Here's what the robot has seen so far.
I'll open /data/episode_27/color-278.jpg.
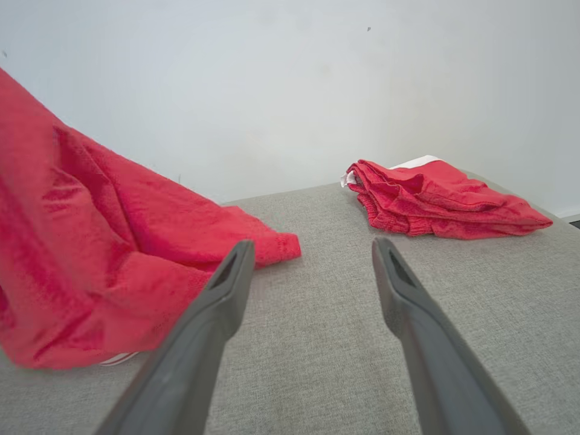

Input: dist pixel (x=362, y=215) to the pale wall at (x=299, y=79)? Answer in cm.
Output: 31.0
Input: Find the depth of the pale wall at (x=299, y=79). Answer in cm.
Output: 52.1
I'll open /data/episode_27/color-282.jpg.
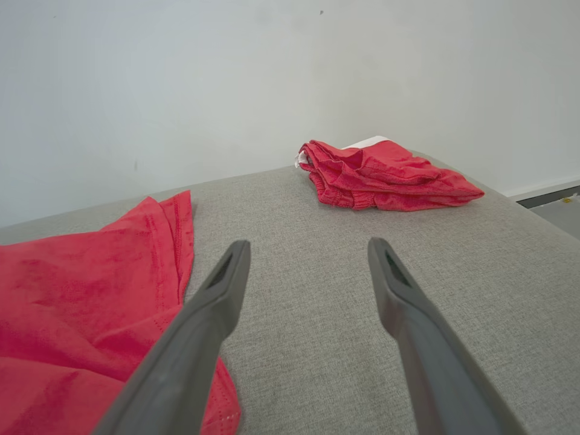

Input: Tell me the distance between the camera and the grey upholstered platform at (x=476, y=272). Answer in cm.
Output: 21.4
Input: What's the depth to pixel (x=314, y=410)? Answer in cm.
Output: 14.8
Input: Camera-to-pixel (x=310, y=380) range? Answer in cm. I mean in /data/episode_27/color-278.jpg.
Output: 17.0
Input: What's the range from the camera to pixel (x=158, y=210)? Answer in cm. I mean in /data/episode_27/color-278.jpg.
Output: 24.1
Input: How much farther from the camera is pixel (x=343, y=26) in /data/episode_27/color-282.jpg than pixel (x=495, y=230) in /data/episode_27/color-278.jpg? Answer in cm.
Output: 27.2
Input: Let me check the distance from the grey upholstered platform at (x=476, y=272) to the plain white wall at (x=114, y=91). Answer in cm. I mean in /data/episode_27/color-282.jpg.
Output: 58.1
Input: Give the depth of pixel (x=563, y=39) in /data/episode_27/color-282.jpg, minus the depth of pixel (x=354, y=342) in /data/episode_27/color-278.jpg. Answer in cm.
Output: 40.1
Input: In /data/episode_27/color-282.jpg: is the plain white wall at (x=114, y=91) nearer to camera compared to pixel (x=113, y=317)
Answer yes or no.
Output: no
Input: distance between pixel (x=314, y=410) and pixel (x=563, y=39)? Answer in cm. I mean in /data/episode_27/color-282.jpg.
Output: 87.9
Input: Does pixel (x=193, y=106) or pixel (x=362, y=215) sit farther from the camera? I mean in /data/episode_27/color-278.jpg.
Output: pixel (x=193, y=106)
